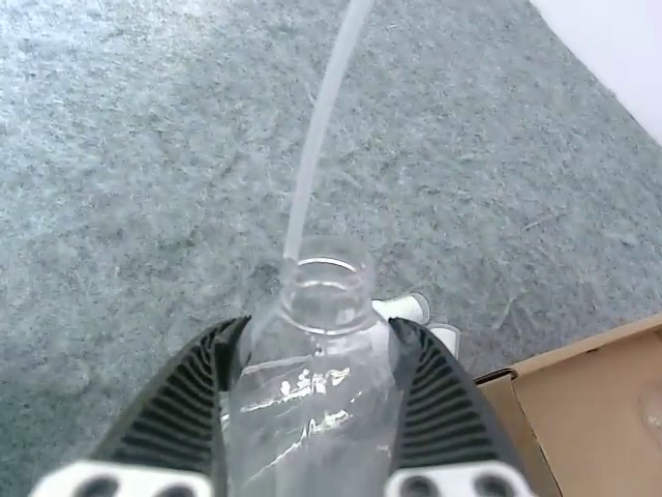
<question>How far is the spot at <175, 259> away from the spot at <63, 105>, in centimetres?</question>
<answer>11</answer>
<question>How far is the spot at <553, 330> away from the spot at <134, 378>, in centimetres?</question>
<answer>23</answer>
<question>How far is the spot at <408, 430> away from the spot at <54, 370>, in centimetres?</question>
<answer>18</answer>
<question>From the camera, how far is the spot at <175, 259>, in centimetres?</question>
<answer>24</answer>
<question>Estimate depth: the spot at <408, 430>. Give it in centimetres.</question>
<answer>9</answer>
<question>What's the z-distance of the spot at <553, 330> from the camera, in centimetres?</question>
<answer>28</answer>
